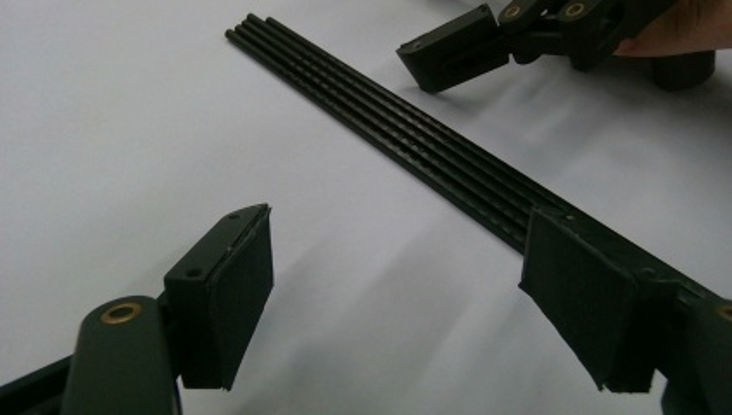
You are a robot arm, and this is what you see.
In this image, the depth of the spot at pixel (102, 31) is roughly 0.16 meters.
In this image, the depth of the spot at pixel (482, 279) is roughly 0.13 meters.
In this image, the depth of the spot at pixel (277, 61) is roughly 0.16 meters.
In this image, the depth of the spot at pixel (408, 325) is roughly 0.12 meters.
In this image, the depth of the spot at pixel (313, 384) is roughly 0.10 meters.
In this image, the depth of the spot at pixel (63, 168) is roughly 0.13 meters.
